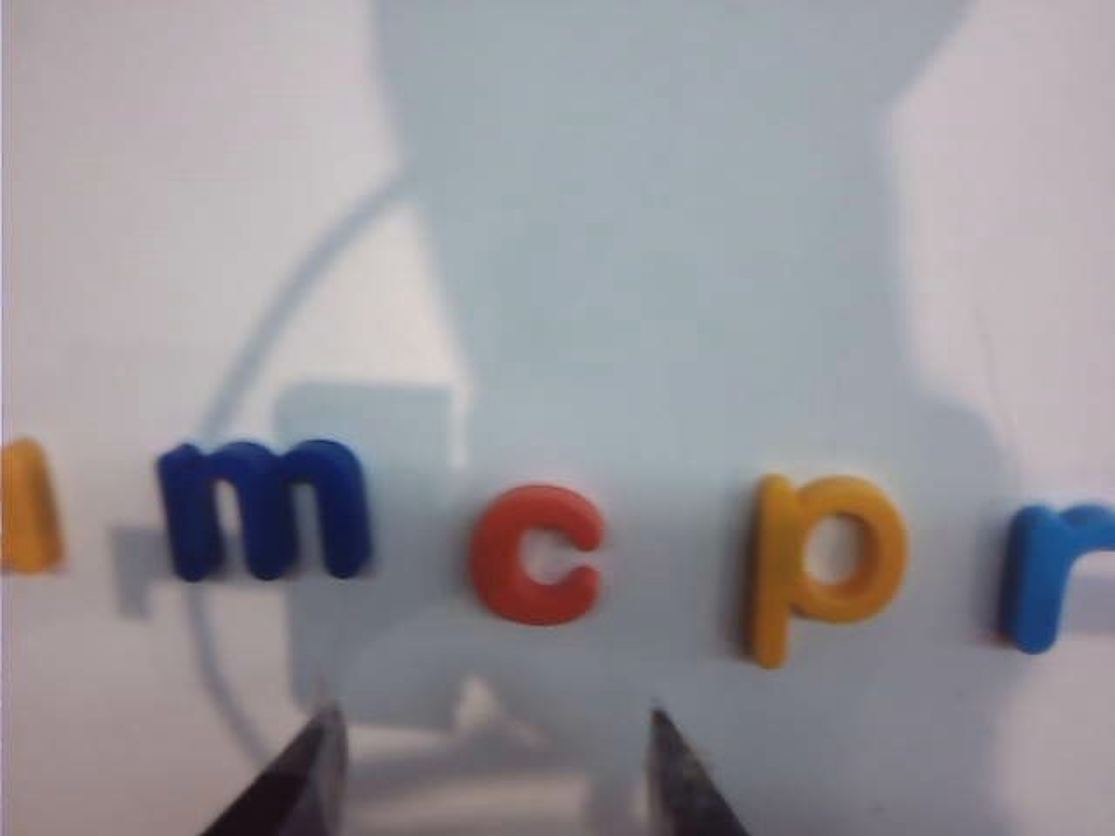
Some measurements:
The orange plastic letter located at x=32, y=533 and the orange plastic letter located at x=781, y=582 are 5 inches apart.
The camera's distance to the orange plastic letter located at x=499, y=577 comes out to 5 inches.
